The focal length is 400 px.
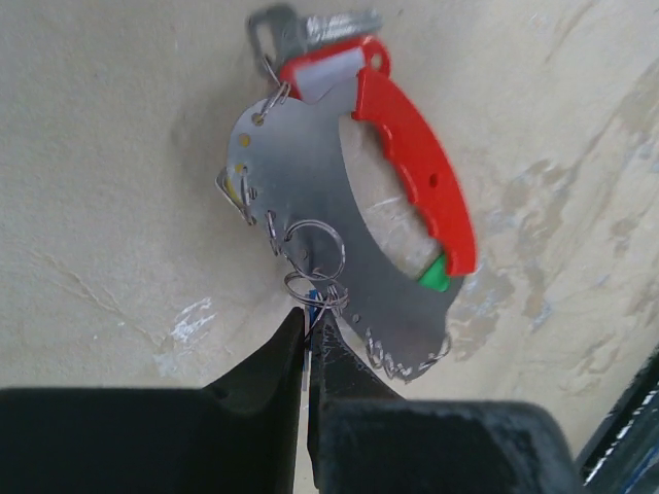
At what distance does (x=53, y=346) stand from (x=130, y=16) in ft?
0.44

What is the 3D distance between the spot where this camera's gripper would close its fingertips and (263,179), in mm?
54

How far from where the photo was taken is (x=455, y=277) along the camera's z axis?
0.714ft

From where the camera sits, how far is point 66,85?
0.14 meters

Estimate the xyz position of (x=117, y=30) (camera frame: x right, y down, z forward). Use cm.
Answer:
(-7.3, -7.4, 13.4)

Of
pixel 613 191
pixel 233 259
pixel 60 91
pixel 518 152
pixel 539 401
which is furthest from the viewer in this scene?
pixel 539 401

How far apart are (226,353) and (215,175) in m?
0.09

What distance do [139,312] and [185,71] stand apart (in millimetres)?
101

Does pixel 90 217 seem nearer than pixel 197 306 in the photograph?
Yes

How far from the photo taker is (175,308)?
0.18 m

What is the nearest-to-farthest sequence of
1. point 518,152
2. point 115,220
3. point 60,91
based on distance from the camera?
point 60,91 < point 115,220 < point 518,152

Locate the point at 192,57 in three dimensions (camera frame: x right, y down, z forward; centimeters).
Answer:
(-5.2, -7.0, 14.3)

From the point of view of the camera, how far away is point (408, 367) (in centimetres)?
20.0

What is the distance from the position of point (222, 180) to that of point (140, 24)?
0.06 metres

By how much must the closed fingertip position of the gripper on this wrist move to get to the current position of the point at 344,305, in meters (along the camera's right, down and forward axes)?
(0.012, -0.001, 0.025)

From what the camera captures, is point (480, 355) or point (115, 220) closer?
point (115, 220)

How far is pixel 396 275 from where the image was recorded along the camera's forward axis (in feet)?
0.62

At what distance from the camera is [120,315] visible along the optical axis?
0.17m

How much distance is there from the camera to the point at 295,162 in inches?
5.90

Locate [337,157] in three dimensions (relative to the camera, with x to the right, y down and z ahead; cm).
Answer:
(0.1, -3.7, 15.9)

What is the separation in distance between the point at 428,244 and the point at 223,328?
0.11m

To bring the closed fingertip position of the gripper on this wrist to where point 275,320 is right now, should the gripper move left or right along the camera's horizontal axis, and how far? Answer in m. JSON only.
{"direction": "left", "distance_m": 0.021}

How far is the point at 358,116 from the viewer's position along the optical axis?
0.529 feet

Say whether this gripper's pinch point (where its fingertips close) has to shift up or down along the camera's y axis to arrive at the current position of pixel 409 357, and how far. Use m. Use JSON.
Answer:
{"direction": "down", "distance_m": 0.028}

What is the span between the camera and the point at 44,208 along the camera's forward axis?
147mm

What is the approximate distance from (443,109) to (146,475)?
0.604 ft
